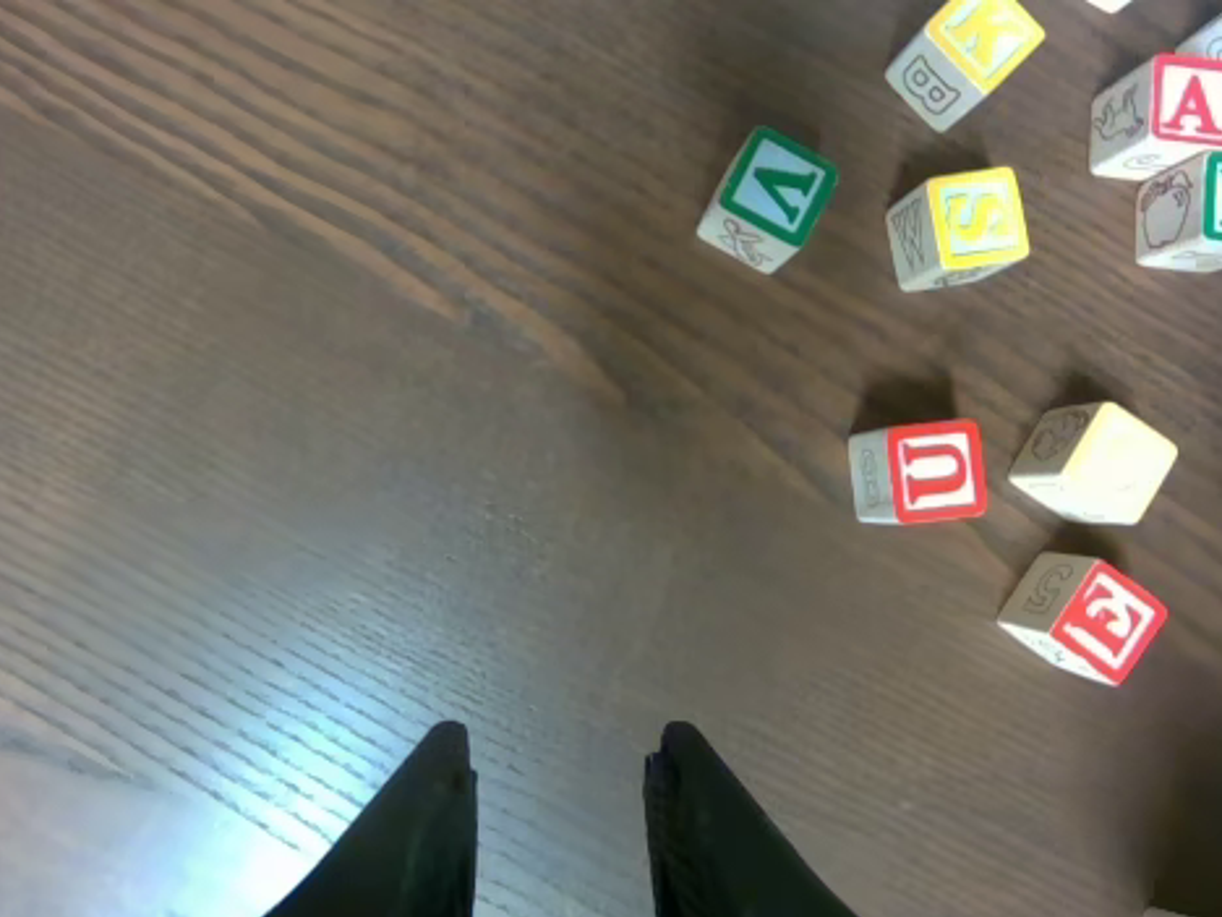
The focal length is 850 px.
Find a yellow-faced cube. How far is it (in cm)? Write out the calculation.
Position in the image: (1090, 468)
Endpoints: (1061, 515), (1127, 412)
Size in pixels = √((1127 − 1061)² + (515 − 412)²) = 122 px
Physical size ≈ 3.9 cm
Distance from the camera = focal length × physical size ÷ size in pixels = 850 × 3.9 ÷ 122 = 27.2 cm
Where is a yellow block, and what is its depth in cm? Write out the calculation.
Position in the image: (975, 199)
Endpoints: (970, 174), (986, 264)
Size in pixels = √((986 − 970)² + (264 − 174)²) = 91 px
Physical size ≈ 2.9 cm
Distance from the camera = focal length × physical size ÷ size in pixels = 850 × 2.9 ÷ 91 = 27.1 cm
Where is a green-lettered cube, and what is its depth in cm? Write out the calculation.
Position in the image: (776, 184)
Endpoints: (738, 257), (801, 145)
Size in pixels = √((801 − 738)² + (257 − 145)²) = 129 px
Physical size ≈ 3.9 cm
Distance from the camera = focal length × physical size ÷ size in pixels = 850 × 3.9 ÷ 129 = 25.7 cm
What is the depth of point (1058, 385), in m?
0.298
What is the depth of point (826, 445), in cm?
29.2
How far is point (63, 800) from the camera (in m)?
0.274
